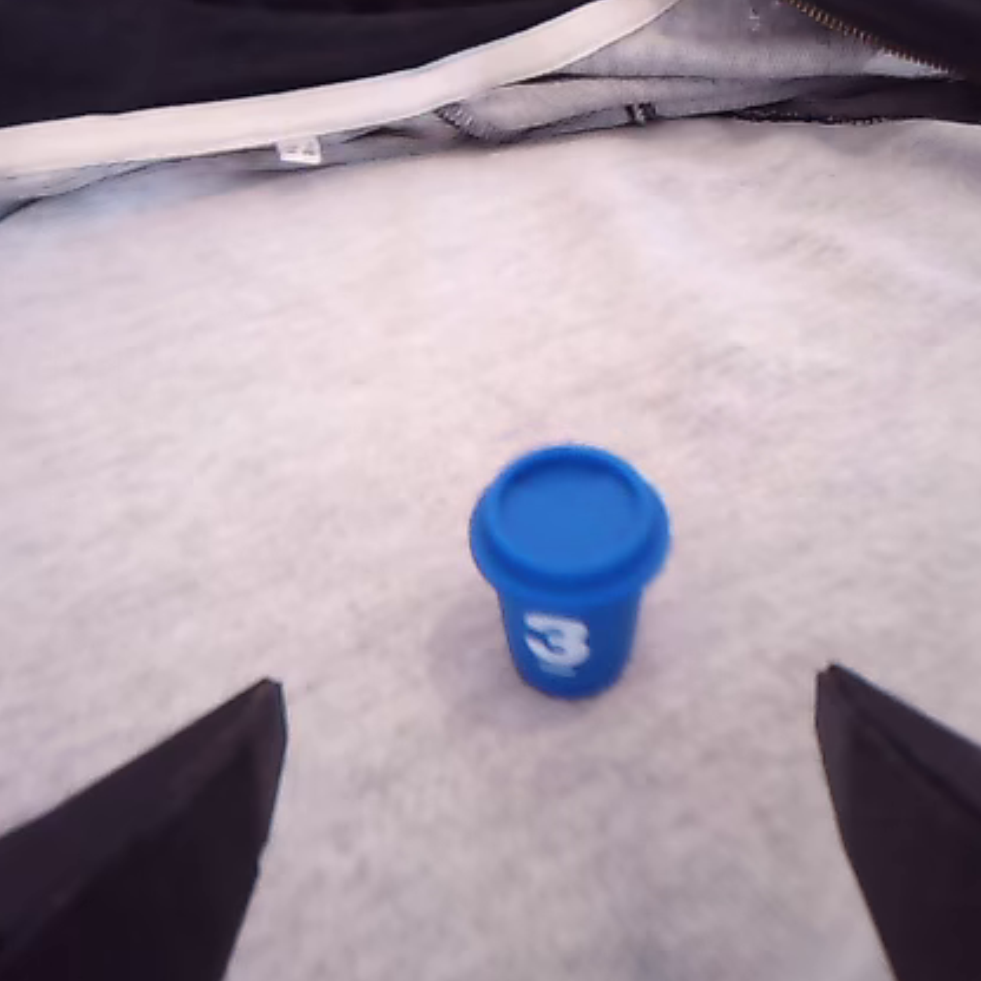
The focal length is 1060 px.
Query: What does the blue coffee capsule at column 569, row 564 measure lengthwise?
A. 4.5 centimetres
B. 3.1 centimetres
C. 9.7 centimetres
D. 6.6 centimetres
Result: A
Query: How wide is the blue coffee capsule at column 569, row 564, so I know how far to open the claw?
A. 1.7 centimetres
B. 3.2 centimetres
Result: B
